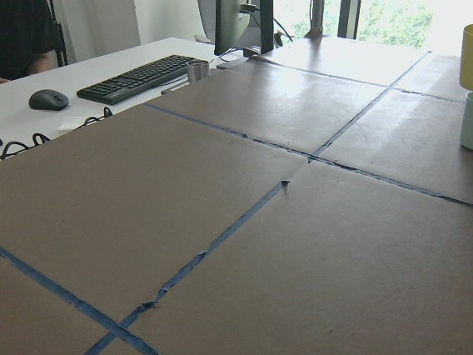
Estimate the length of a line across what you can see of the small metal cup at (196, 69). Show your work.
Real size ≈ 5.2 cm
Edges: (188, 71), (208, 68)
Apparent size = √((208 - 188)² + (71 - 68)²) = 20 px
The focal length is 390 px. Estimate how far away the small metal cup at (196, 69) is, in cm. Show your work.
Depth = focal length × real size / apparent size = 390 × 5.2 / 20 = 101.4 cm
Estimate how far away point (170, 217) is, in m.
0.494
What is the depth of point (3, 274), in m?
0.409
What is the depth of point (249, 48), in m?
1.370
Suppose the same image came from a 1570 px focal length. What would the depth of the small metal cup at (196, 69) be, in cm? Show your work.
Depth = focal length × real size / apparent size = 1570 × 5.2 / 20 = 408.2 cm
